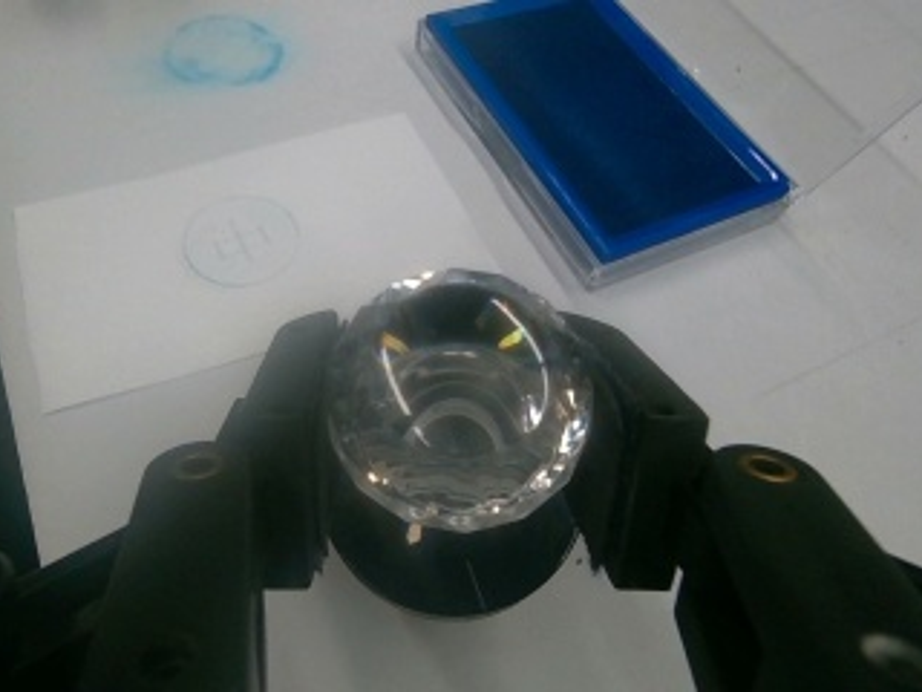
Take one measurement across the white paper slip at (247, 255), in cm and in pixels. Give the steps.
True size ~ 14.8 cm
Endpoints: (27, 311), (458, 203)
Size in the image = sqrt((458 - 27)**2 + (311 - 203)**2) = 444 px
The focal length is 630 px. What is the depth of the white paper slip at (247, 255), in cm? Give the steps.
Distance = focal length * true size / size in the image = 630 * 14.8 / 444 = 21.0 cm
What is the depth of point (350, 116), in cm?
24.7
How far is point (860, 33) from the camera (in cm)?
29.7
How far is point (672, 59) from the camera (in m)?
0.251
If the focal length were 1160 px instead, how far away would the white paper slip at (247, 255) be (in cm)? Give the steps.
Distance = focal length * true size / size in the image = 1160 * 14.8 / 444 = 38.7 cm
